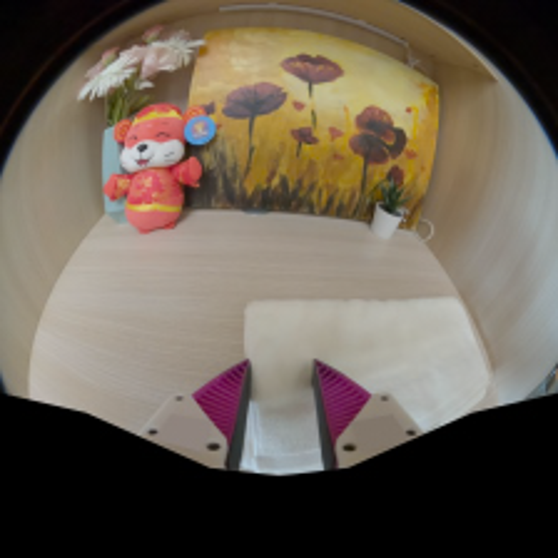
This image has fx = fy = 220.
Give me the range from the camera to pixel (285, 272). Answer in inches. Answer: 11.4 inches.
Estimate the camera's range to pixel (282, 292). Answer in inches. Answer: 10.4 inches.
What's the distance to pixel (377, 275) from the camera position in inches? Answer: 12.1 inches.
Distance from camera: which is greater, pixel (384, 163) or pixel (439, 379)? Answer: Pixel (384, 163).
In this picture, how far from the camera is pixel (247, 128) in inches? Answer: 11.6 inches.
Depth to pixel (180, 173), please. Answer in inches. Answer: 11.2 inches.
How far is pixel (285, 272) to pixel (247, 128) in inches? Answer: 9.7 inches.
